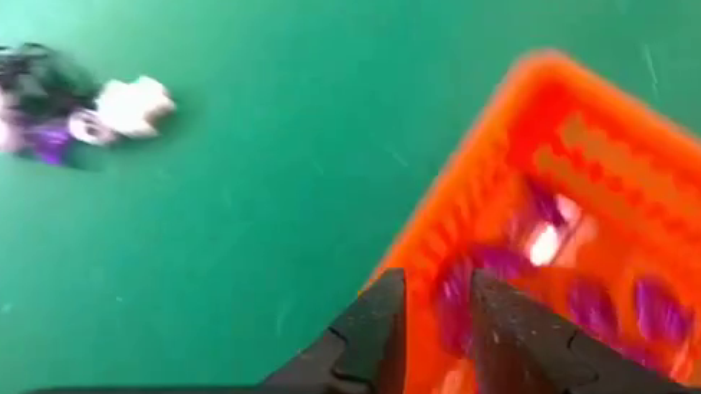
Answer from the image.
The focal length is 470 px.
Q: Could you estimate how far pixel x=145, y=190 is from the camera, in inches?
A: It's about 7.4 in away.
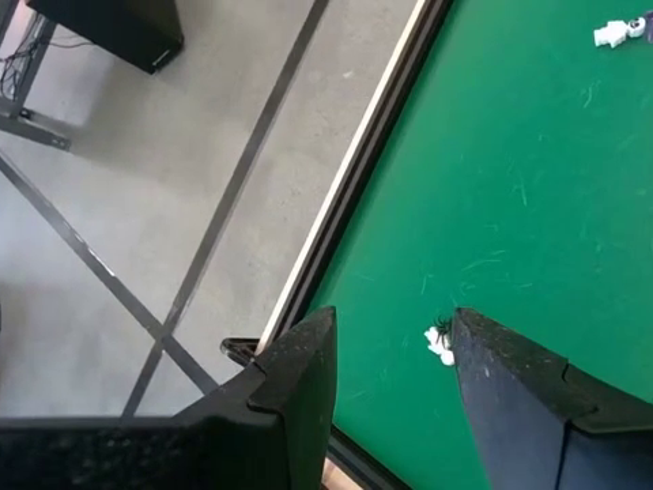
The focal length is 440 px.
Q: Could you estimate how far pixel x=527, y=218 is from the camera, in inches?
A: It's about 14.2 in away.
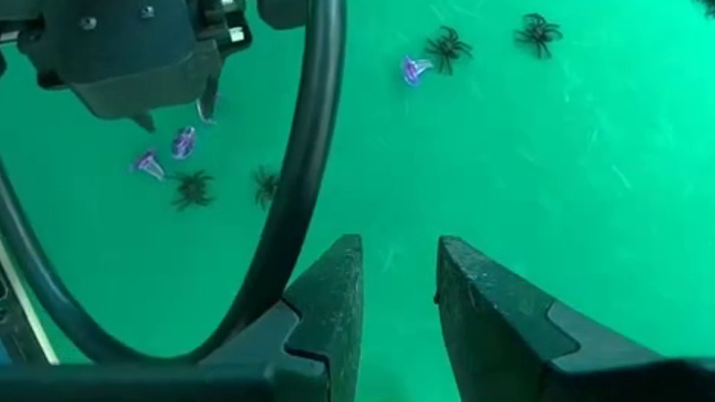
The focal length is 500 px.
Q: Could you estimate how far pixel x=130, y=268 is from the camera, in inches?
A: It's about 13.2 in away.
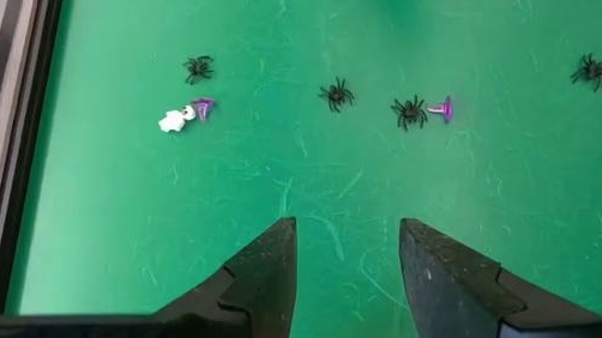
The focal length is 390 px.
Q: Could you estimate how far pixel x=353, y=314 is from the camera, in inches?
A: It's about 12.5 in away.
